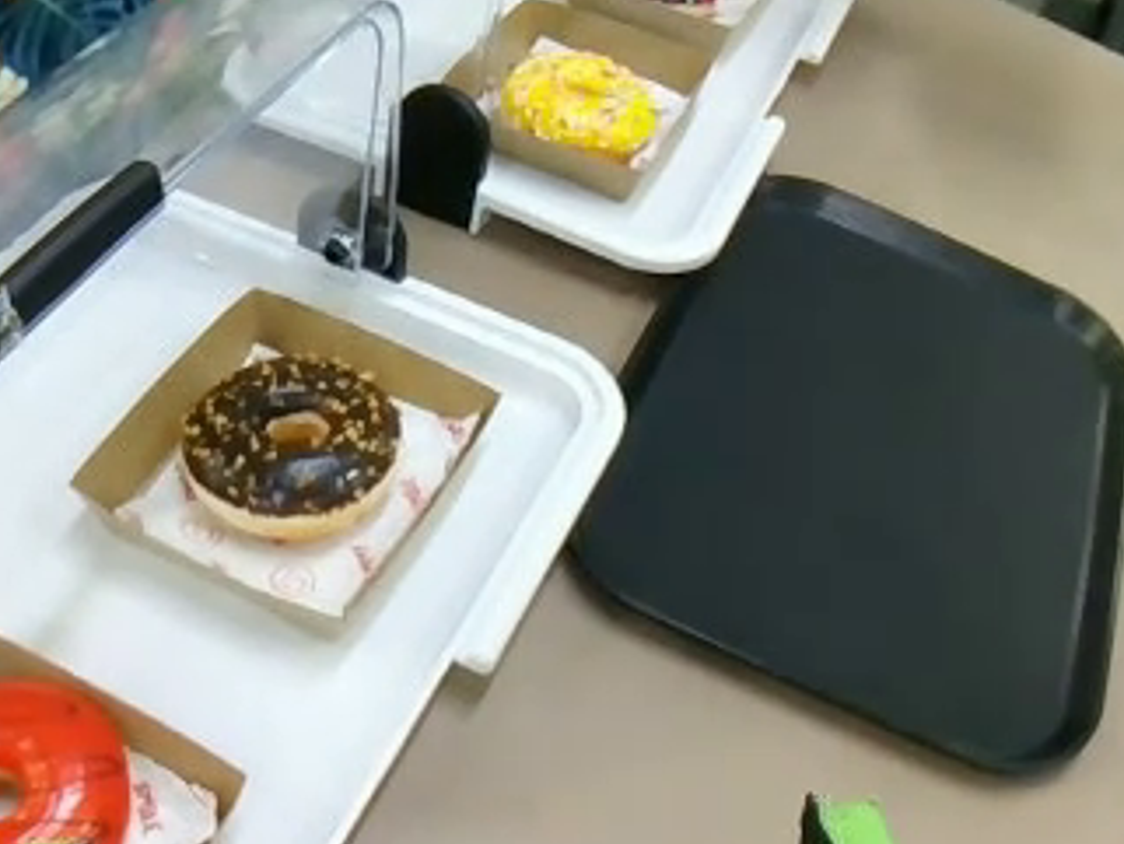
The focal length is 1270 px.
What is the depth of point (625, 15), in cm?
82.2
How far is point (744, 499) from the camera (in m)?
0.576
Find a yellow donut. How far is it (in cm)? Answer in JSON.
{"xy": [572, 99], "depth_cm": 72.0}
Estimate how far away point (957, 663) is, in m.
0.524
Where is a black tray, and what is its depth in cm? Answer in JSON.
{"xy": [859, 495], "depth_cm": 58.4}
